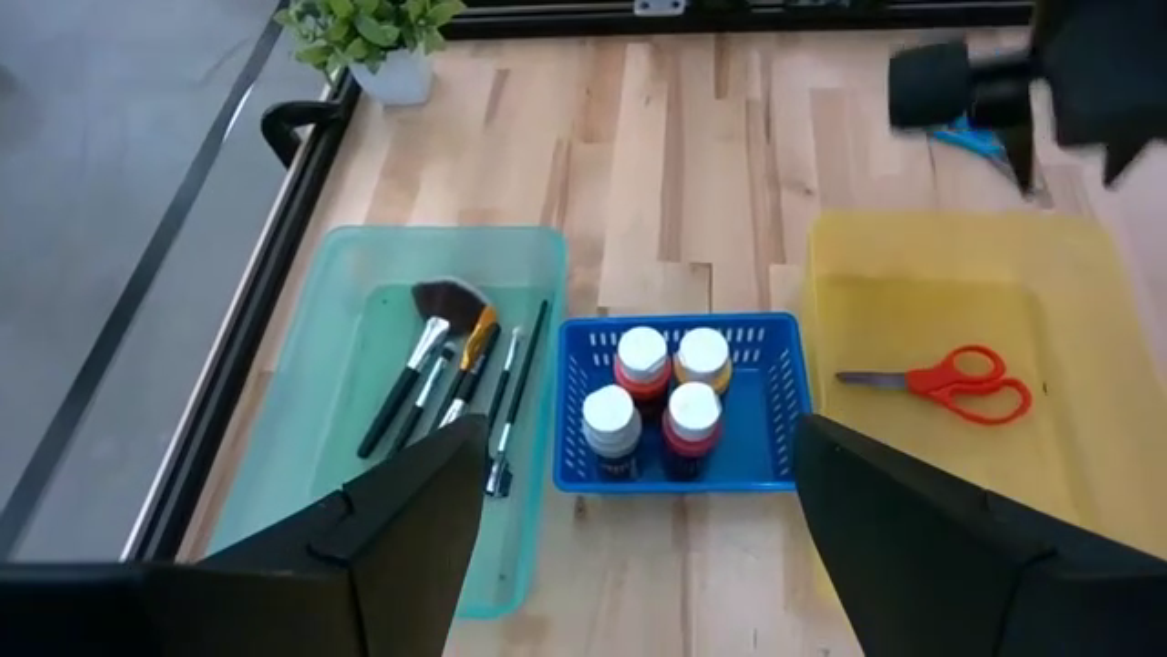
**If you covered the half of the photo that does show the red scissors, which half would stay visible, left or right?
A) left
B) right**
A

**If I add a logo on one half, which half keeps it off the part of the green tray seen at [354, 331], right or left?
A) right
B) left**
A

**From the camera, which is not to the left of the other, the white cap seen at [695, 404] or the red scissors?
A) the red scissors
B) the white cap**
A

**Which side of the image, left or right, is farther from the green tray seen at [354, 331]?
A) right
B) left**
A

